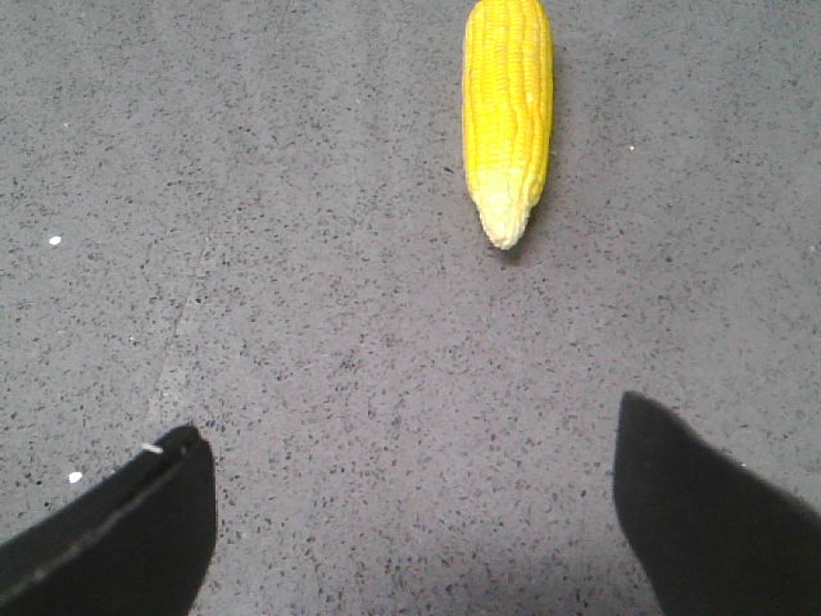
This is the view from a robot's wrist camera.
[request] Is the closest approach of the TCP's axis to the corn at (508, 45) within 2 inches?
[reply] Nope
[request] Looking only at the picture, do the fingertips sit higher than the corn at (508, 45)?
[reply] Nope
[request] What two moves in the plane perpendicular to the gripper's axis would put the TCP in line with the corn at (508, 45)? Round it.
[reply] Right 5 centimetres, up 8 centimetres
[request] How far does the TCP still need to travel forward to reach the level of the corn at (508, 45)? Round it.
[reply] 28 centimetres
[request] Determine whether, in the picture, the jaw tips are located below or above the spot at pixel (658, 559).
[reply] Above
